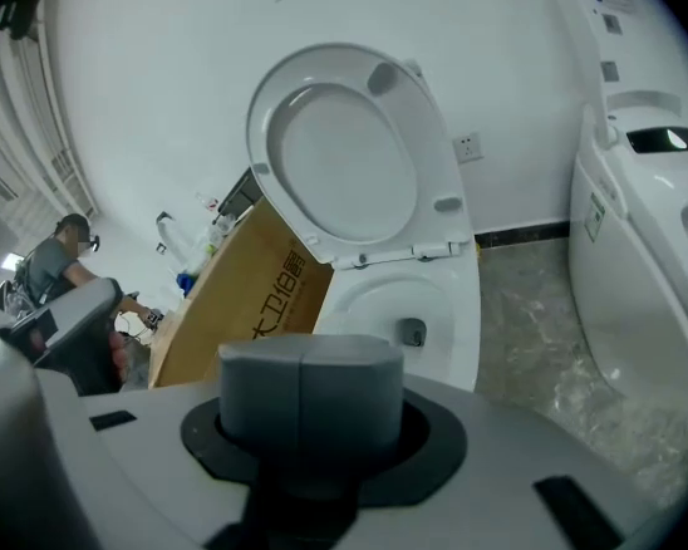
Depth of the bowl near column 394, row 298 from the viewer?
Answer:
Approximately 0.499 m.
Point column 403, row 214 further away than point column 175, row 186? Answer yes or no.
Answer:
No.
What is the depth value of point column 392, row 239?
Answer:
Approximately 0.381 m.
